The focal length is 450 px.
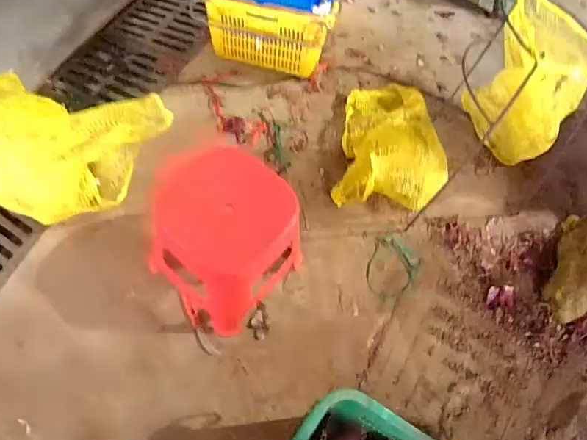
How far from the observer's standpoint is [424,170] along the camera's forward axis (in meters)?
1.218

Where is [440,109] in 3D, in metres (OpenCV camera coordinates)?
(0.505, -0.354, 1.420)

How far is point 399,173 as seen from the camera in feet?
3.905

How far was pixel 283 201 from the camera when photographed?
892mm

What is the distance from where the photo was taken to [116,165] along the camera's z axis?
3.462 ft

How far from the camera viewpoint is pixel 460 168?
4.316 feet

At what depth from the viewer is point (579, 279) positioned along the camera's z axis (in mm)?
1093

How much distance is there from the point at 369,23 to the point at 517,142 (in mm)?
699

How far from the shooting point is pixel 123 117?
970 millimetres

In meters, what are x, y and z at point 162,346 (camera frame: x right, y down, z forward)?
(-0.300, 0.302, 1.011)

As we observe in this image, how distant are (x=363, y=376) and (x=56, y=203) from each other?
34.27 inches

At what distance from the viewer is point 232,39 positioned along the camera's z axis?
1320 mm

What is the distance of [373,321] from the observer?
1.111 meters

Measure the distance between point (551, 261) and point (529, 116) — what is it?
0.426 m

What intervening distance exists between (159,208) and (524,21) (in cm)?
88.5

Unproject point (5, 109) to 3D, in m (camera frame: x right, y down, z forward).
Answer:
(-0.667, -0.274, 0.892)

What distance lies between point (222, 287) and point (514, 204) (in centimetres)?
95.0
